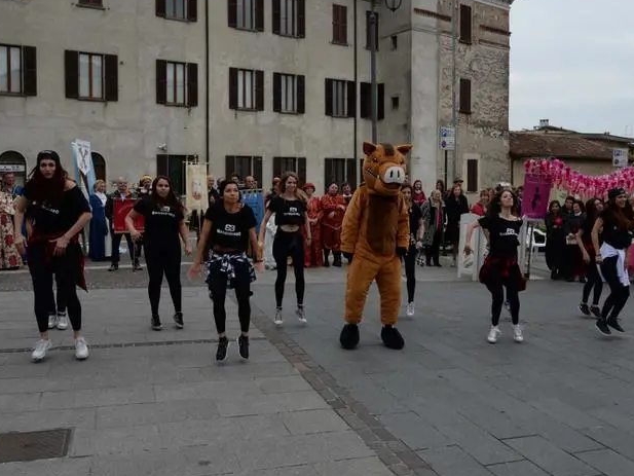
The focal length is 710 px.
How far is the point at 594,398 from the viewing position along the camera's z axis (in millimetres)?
5966

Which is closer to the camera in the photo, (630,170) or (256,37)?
(630,170)

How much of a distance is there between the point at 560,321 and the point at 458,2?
2808 cm

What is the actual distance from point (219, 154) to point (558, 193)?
13.3 metres

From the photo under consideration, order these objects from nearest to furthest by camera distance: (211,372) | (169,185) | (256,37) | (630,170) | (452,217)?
1. (211,372)
2. (169,185)
3. (452,217)
4. (630,170)
5. (256,37)

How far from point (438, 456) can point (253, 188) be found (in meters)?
15.2

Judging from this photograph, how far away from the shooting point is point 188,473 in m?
4.31

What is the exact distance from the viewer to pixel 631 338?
8.56 meters

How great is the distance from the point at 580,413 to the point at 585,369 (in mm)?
1530

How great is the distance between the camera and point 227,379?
6393mm

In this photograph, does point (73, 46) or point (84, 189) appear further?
point (73, 46)

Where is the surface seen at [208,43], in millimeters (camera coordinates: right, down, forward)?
(-4383, -7825, 28494)

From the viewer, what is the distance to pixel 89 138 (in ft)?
85.7

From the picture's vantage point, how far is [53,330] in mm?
8483

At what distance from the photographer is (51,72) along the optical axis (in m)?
25.3

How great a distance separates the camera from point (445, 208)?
56.6 ft

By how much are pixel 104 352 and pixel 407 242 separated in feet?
11.3

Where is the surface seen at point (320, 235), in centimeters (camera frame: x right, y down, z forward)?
(7, -5, 1617)

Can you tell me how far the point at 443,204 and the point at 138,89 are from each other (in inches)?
584

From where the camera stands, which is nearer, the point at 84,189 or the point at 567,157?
the point at 84,189

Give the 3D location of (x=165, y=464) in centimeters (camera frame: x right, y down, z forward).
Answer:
(-92, 138, 444)

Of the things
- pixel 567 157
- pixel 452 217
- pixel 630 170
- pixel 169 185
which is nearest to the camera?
pixel 169 185

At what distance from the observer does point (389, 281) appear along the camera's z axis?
7.86 metres
